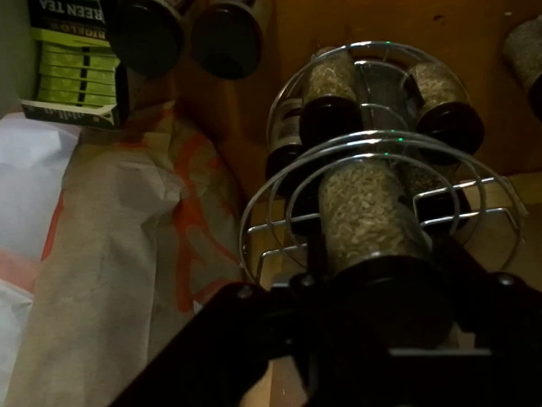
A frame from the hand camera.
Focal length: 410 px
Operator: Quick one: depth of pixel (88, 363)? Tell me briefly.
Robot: 0.232 metres, roughly.
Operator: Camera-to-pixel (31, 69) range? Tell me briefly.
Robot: It's 0.333 metres away.
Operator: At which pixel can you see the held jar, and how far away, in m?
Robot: (366, 209), 0.167 metres
